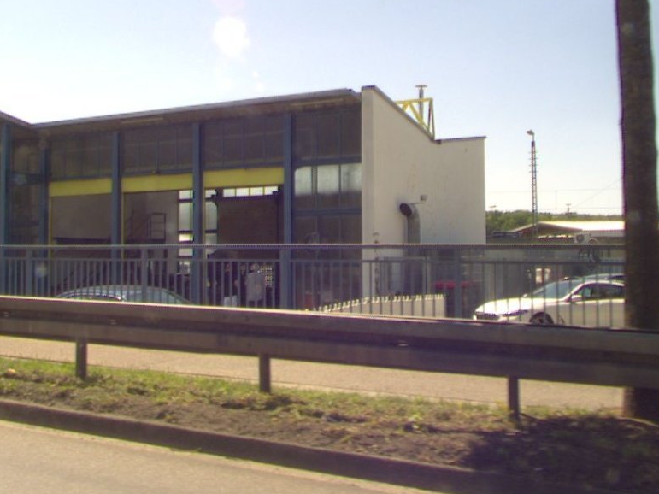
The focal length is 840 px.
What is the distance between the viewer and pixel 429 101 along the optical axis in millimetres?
26888

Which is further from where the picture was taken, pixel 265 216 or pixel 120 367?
pixel 265 216

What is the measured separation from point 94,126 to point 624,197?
23.3 meters

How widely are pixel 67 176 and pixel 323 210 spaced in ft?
31.2

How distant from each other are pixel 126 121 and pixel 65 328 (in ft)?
62.4

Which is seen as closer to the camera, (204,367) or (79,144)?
(204,367)

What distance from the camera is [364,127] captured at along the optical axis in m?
22.4

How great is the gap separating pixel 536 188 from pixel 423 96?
28.4 m

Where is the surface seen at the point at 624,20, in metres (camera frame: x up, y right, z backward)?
(1.39, 1.86, -5.35)

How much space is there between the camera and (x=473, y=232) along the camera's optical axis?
30448mm

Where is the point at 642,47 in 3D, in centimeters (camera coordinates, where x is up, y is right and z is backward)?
(120, 195, -527)

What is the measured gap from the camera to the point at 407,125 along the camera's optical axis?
24.6 metres

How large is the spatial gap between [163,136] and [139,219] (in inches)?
354

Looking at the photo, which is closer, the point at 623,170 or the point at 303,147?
the point at 623,170

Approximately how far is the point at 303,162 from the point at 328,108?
5.25ft

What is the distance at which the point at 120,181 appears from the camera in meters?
26.3

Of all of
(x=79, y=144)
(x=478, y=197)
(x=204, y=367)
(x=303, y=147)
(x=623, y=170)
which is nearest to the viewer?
(x=623, y=170)

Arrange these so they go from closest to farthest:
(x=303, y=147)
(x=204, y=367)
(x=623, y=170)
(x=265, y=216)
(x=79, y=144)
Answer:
1. (x=623, y=170)
2. (x=204, y=367)
3. (x=303, y=147)
4. (x=79, y=144)
5. (x=265, y=216)

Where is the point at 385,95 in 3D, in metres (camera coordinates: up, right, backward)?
(3.98, 1.50, -22.84)

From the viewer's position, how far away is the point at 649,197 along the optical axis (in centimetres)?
528

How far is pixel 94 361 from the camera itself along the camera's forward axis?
934 cm

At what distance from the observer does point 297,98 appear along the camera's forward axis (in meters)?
22.6

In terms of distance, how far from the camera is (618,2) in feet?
17.5
